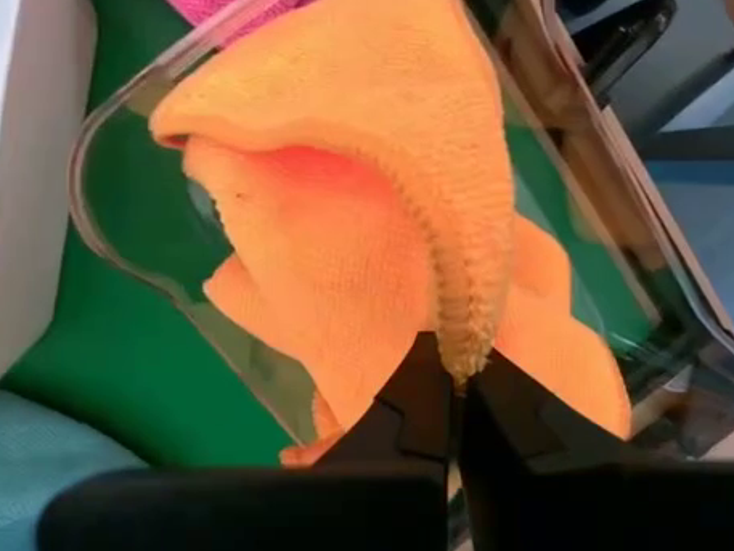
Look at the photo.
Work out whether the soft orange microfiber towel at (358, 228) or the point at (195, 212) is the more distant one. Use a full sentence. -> Measured from the camera, the farther of the soft orange microfiber towel at (358, 228) and the point at (195, 212) is the point at (195, 212).
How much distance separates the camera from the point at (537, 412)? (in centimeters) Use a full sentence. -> The range from the camera to the point at (537, 412) is 7 cm.
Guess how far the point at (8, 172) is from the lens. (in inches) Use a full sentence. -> From the lens, the point at (8, 172) is about 7 in away.
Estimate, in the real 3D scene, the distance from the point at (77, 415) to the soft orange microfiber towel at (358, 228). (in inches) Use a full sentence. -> The soft orange microfiber towel at (358, 228) lies at a distance from the point at (77, 415) of about 9 in.
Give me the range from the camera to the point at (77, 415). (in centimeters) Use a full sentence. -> The range from the camera to the point at (77, 415) is 27 cm.
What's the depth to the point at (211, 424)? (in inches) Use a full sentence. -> The distance from the camera to the point at (211, 424) is 11 in.
